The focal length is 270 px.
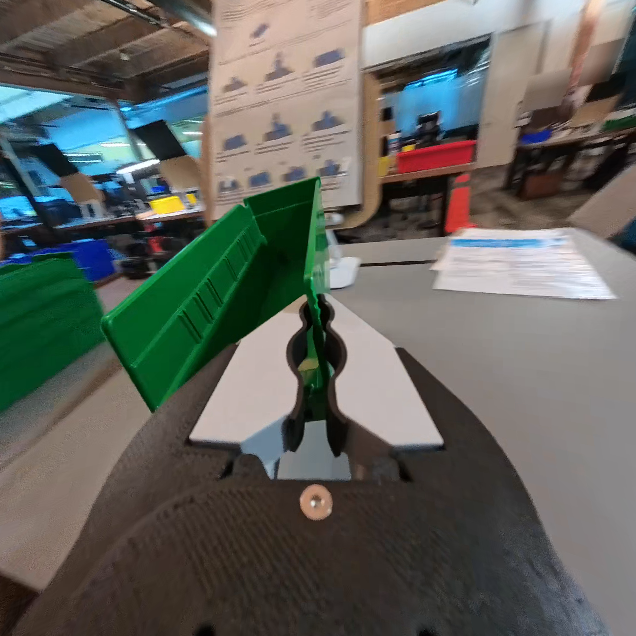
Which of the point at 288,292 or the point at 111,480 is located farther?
the point at 288,292

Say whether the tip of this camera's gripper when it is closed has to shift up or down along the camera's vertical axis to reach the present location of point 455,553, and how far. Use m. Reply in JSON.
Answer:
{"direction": "down", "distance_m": 0.053}

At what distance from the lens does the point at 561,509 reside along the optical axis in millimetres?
184

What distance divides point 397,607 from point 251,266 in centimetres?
28.9

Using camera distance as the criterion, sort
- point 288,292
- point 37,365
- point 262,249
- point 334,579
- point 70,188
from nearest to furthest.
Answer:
point 334,579, point 288,292, point 262,249, point 37,365, point 70,188

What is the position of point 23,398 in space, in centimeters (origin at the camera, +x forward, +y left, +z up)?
(38.4, 42.4, -11.7)

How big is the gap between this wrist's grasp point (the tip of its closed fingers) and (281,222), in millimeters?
230

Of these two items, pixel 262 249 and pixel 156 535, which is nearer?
pixel 156 535

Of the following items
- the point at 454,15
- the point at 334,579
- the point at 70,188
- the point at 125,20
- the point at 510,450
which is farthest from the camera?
the point at 454,15

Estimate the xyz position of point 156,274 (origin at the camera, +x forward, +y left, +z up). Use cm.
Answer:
(16.6, 10.1, 2.7)

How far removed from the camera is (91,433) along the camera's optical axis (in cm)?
31.0

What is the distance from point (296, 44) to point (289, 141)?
162 mm

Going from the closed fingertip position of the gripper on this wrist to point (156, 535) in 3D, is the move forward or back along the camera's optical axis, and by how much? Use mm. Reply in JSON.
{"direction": "back", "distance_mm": 107}

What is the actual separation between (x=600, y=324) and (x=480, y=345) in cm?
14.9

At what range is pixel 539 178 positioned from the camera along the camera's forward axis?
3389 millimetres

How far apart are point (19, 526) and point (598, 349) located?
1.947ft

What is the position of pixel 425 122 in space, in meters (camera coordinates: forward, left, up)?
(1.836, -0.740, 1.348)

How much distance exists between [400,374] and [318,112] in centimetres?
50.1

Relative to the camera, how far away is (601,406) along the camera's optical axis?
0.792 feet

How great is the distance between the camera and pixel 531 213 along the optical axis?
9.989 feet

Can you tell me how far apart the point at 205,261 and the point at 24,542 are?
27.7cm

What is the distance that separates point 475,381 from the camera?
11.30 inches

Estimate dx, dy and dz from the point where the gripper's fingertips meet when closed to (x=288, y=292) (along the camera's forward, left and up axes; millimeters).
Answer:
(156, 34, 14)

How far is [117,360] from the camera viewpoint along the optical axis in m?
0.43

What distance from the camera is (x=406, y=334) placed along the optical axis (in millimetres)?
375

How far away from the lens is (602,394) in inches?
9.89

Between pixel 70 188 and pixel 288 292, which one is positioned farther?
pixel 70 188
